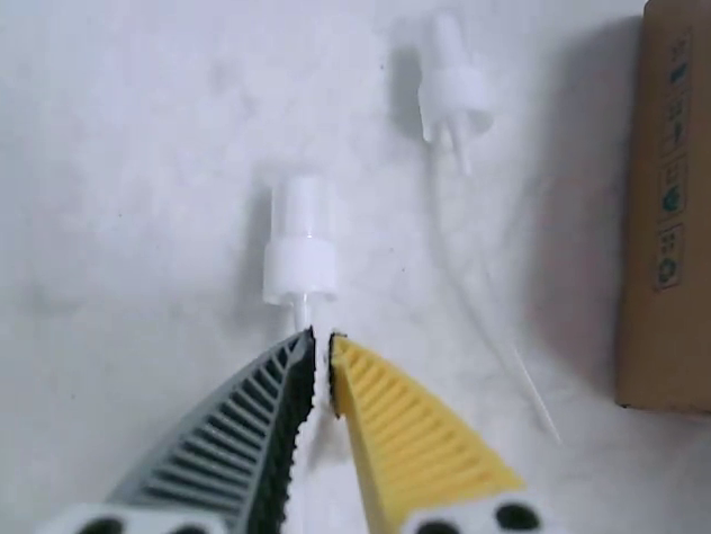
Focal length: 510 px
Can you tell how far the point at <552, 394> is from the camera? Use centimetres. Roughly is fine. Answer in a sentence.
Seen from the camera, the point at <552, 394> lies at a depth of 16 centimetres.
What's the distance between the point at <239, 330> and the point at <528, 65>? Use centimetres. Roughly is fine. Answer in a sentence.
The actual distance between the point at <239, 330> and the point at <528, 65> is close to 14 centimetres.
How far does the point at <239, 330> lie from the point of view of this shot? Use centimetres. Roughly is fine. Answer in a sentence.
Looking through the camera, the point at <239, 330> is about 16 centimetres away.
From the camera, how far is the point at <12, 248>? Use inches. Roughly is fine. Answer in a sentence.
From the viewpoint of this photo, the point at <12, 248> is 6 inches away.
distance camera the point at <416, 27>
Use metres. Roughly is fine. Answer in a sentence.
The camera sees the point at <416, 27> at a depth of 0.19 metres.
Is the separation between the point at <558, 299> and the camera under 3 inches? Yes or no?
no
